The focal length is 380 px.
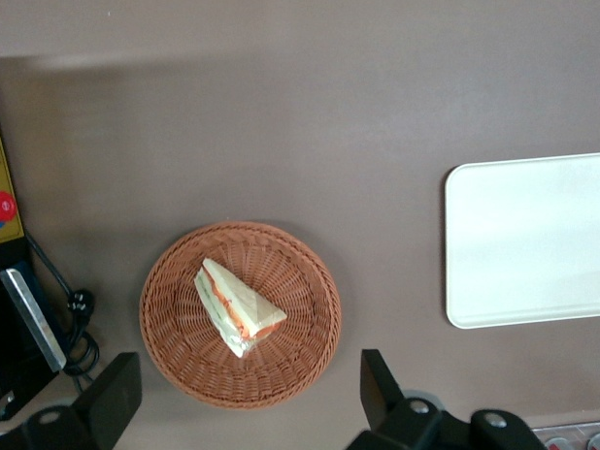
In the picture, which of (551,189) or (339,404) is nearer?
(551,189)

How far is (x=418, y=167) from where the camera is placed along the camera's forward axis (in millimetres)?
571

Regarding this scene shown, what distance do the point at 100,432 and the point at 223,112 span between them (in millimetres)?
496

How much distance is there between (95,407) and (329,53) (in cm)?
53.5

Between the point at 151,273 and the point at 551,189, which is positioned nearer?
the point at 151,273

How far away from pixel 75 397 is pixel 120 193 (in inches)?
14.03

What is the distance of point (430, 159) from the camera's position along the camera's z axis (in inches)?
22.41

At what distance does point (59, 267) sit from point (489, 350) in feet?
2.33

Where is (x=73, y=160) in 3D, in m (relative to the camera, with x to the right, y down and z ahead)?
(-0.337, -0.096, 0.558)

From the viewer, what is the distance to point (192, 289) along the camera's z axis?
1.912 ft

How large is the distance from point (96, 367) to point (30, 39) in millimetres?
503

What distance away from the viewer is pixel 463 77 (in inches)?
21.65

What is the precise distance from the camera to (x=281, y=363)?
61.2 cm

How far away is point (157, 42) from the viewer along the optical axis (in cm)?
53.3

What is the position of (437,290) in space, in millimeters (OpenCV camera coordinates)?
(222, 106, 605)

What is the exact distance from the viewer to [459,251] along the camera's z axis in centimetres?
59.2

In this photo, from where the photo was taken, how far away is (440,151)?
567mm

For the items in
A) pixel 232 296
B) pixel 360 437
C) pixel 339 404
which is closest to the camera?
pixel 360 437

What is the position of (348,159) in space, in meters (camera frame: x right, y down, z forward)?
(0.072, -0.098, 0.567)

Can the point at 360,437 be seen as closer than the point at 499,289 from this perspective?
Yes

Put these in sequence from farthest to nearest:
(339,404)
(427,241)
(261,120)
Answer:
(339,404), (427,241), (261,120)

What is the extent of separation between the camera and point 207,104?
1.800ft

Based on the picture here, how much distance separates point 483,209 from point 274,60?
15.25 inches
